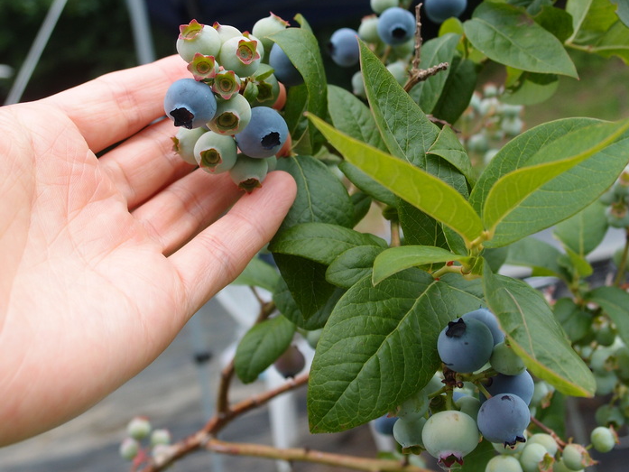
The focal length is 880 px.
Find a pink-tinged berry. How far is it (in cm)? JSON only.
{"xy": [197, 41], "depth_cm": 27.1}
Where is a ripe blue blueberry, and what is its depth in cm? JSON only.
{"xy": [465, 345], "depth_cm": 25.6}
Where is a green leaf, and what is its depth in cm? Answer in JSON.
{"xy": [408, 183], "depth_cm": 22.5}
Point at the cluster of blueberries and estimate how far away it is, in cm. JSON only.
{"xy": [230, 99], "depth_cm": 27.2}
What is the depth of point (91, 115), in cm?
36.0
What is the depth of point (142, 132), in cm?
37.5
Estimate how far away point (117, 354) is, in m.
0.297
